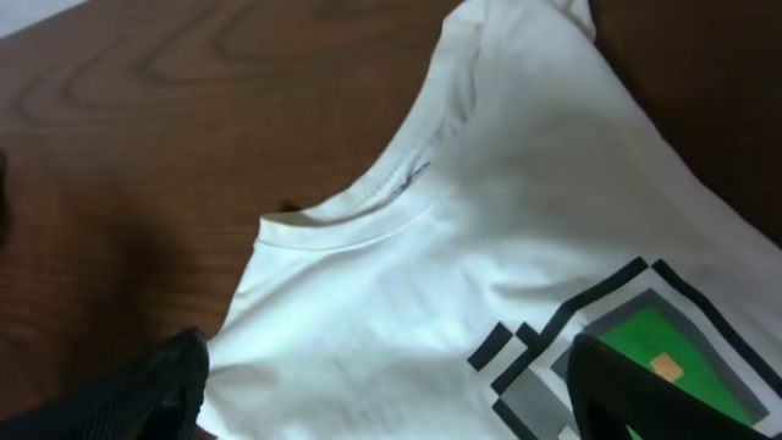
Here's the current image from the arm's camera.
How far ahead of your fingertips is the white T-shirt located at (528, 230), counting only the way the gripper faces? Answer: Approximately 113 millimetres.
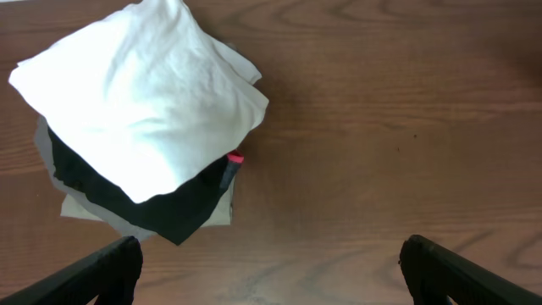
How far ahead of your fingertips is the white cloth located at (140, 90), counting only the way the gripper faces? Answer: Approximately 211 millimetres.
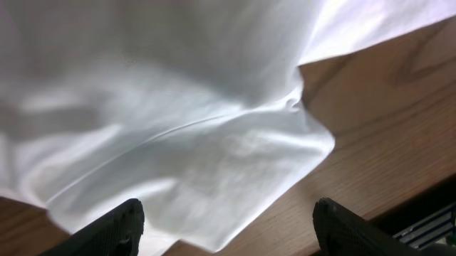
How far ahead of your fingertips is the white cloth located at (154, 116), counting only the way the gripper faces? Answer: Approximately 63 millimetres.
